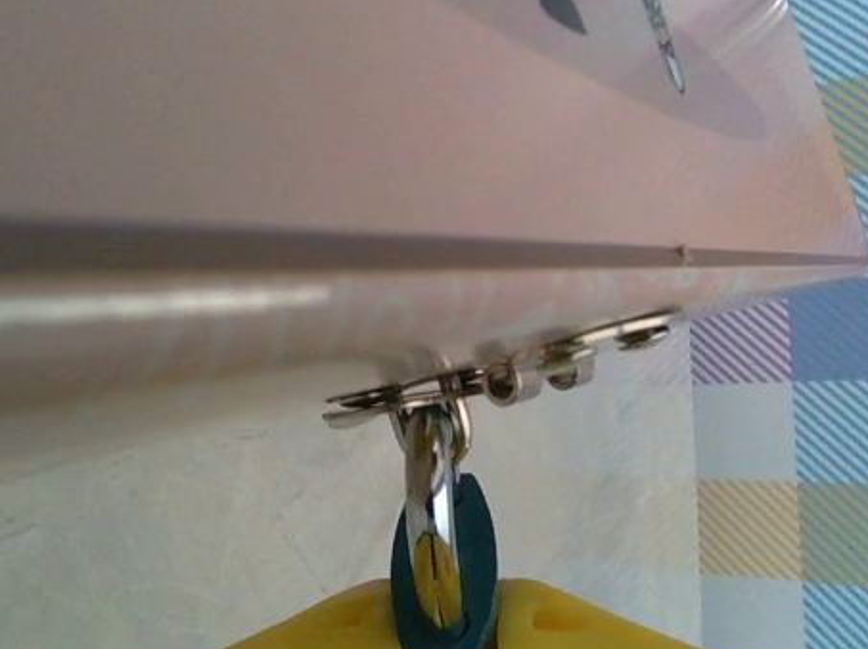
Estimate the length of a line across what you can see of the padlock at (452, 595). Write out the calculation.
True span ≈ 1.1 cm
Edge pixels: (391, 595), (497, 595)
Span in pixels = 497 - 391 = 106 px
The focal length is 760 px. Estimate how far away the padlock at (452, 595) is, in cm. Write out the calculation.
Depth = focal length * true span / span in pixels = 760 * 1.1 / 106 = 7.9 cm
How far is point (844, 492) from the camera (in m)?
0.643
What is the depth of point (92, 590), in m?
0.154
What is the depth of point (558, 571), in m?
0.369
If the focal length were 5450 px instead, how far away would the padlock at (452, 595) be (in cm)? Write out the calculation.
Depth = focal length * true span / span in pixels = 5450 * 1.1 / 106 = 56.6 cm
